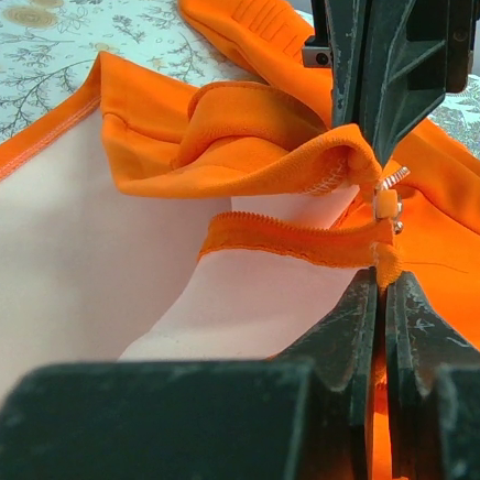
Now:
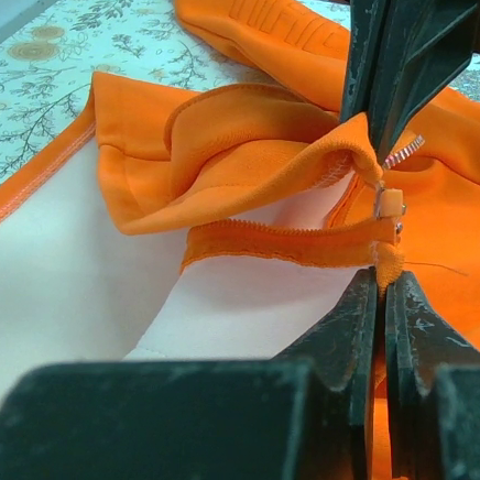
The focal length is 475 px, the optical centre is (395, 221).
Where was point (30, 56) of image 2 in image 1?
[26, 22]
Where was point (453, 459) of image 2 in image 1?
on the gripper
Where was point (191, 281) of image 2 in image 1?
[206, 273]
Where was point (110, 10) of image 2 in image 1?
out of view
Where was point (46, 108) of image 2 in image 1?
[42, 78]
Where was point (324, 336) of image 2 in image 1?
on the gripper
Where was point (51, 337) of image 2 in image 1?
[37, 309]
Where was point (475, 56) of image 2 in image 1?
[456, 96]
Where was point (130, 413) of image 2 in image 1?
on the gripper
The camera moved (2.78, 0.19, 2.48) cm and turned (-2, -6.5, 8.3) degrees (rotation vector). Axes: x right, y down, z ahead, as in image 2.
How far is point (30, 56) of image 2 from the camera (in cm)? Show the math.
Same point in image 1: (26, 22)
Lens distortion: too large to triangulate
Depth ≈ 42.6 cm
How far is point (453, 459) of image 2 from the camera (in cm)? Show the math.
Same point in image 1: it moves with the camera, so can't triangulate
Depth ≈ 3.0 cm
